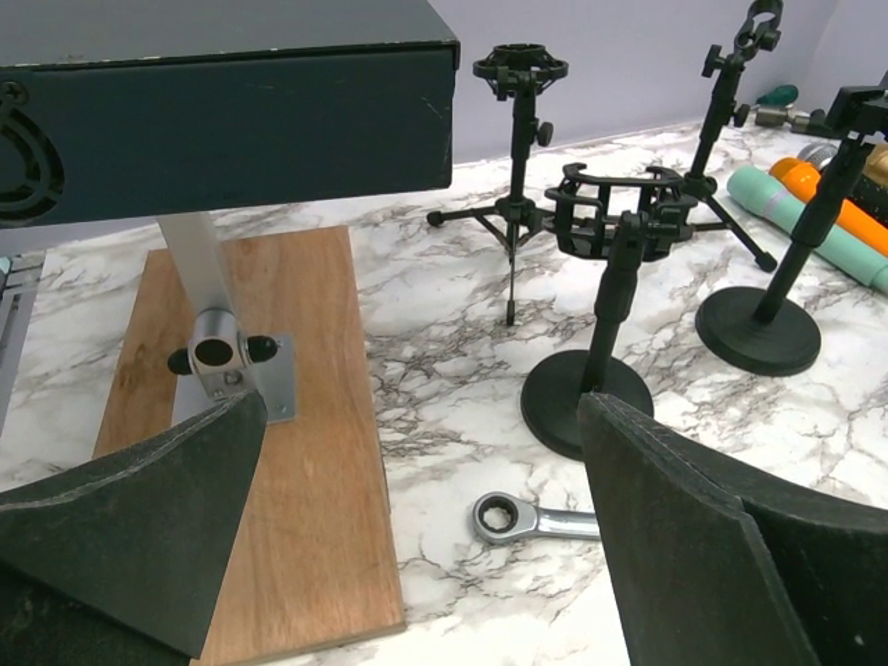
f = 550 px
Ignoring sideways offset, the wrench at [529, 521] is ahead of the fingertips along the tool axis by three inches.
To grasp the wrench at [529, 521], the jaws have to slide right.
